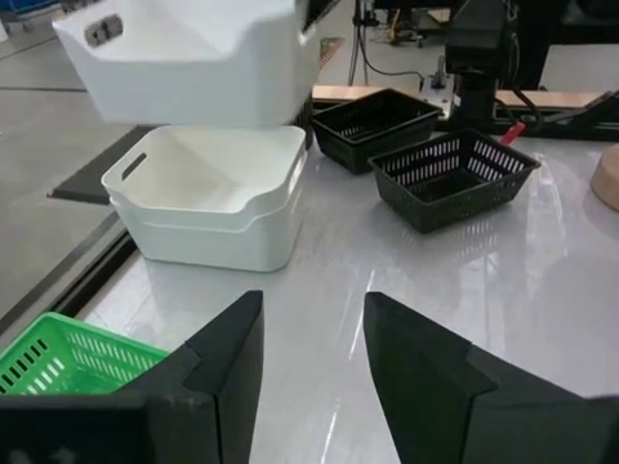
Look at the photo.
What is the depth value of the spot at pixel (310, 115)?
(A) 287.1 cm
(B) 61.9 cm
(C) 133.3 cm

B

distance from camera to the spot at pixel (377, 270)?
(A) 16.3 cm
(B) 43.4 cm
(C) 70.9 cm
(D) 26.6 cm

B

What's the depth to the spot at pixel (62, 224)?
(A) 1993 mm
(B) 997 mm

A

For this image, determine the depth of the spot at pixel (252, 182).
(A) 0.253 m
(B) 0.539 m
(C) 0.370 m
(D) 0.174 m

B

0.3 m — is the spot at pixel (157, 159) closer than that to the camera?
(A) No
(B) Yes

A

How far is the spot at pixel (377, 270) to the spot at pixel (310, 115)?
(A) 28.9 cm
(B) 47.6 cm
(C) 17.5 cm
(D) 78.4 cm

A

